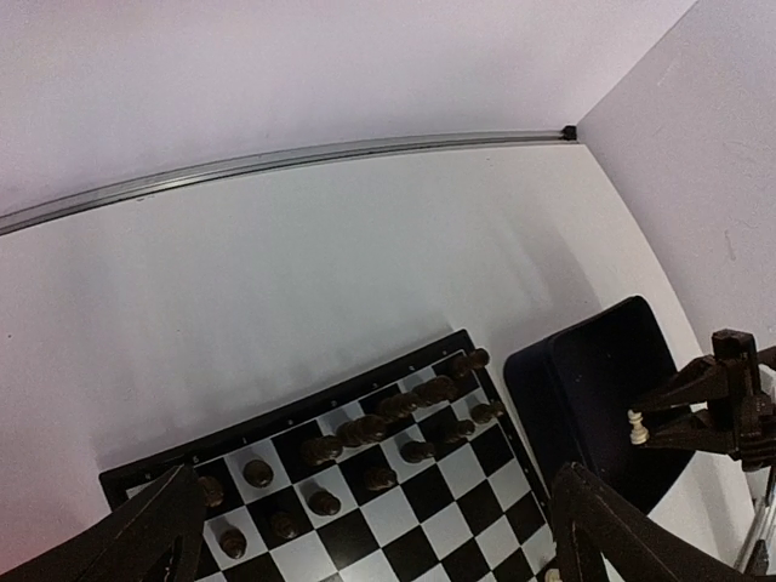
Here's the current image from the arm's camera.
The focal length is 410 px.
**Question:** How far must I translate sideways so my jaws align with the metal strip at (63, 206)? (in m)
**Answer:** left 0.256 meters

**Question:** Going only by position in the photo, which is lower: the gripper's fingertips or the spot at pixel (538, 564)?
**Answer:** the spot at pixel (538, 564)

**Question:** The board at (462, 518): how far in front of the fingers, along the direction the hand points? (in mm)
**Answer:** about 97 millimeters

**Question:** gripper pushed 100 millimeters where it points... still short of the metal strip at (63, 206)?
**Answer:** yep

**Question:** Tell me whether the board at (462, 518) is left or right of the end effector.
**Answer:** right

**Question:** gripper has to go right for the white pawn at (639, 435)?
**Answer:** yep

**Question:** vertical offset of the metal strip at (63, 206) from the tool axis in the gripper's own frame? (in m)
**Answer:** up 0.032 meters

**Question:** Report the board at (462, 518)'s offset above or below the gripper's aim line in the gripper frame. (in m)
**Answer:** down 0.168 meters

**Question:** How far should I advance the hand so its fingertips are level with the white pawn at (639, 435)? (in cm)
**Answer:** about 12.5 centimeters

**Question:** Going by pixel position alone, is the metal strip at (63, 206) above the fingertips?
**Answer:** yep

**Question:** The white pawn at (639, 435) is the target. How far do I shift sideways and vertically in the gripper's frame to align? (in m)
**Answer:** right 0.204 meters / down 0.130 meters

